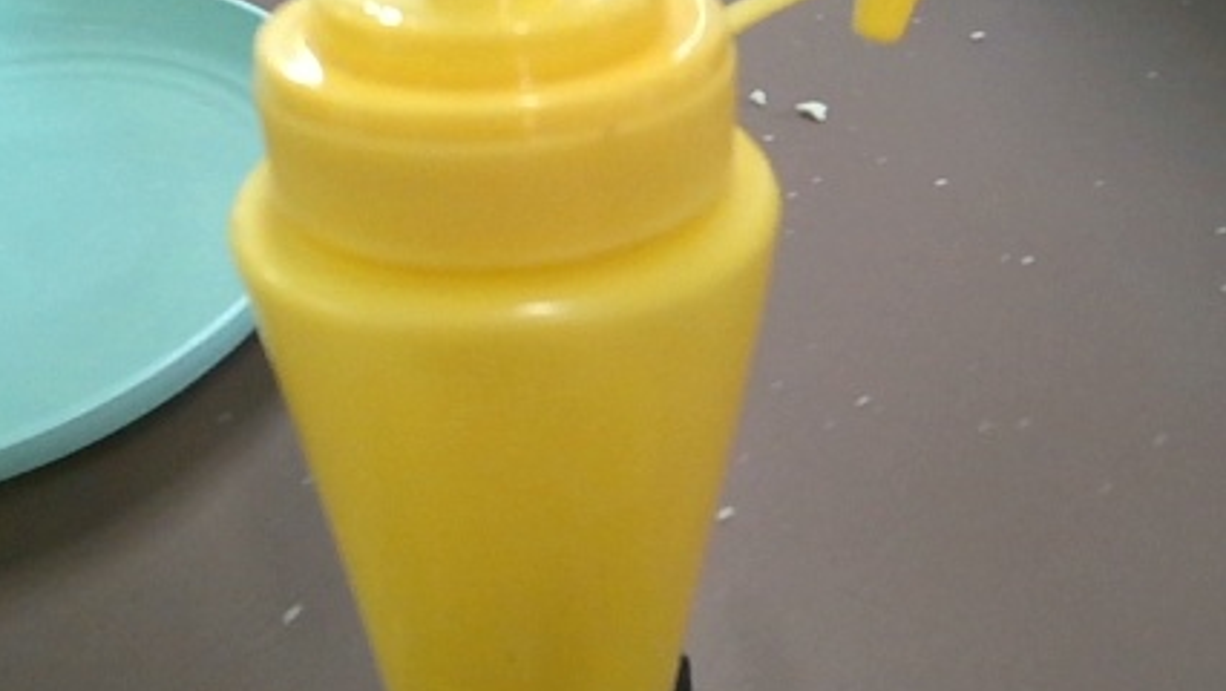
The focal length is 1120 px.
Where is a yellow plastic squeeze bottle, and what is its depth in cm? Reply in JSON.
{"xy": [502, 231], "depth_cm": 7.7}
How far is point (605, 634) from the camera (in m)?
0.097
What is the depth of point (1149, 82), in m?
0.358
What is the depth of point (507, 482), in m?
0.084
